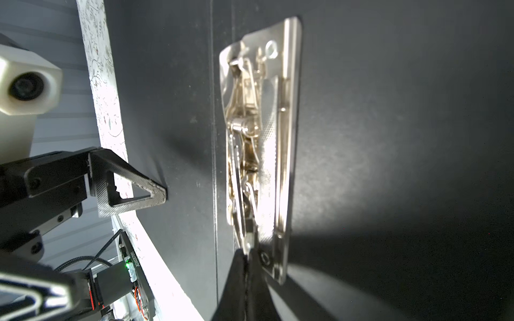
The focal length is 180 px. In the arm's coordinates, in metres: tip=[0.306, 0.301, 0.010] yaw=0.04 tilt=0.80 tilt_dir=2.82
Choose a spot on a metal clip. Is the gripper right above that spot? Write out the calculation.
Metal clip: pixel (264, 155)
Where the gripper would land: (254, 252)
Error right in the picture ≈ 0.010 m
Error up in the picture ≈ 0.054 m
Picture right, in the arm's axes = (cos(yaw), sin(yaw)) = (cos(0.04), sin(0.04)) = (0.999, 0.040)
Picture up, in the arm's axes = (-sin(yaw), cos(yaw)) = (-0.040, 0.999)
Move = error right × picture right + error up × picture up = 0.010 × (0.999, 0.040) + 0.054 × (-0.040, 0.999) = (0.008, 0.054) m
Goal = tip + move = (0.306, 0.301) + (0.008, 0.054) = (0.314, 0.355) m
Length of the move = √(0.008² + 0.054²) = 0.055 m
Lined up (within 0.02 m)? 0.055 ≥ 0.02, so no
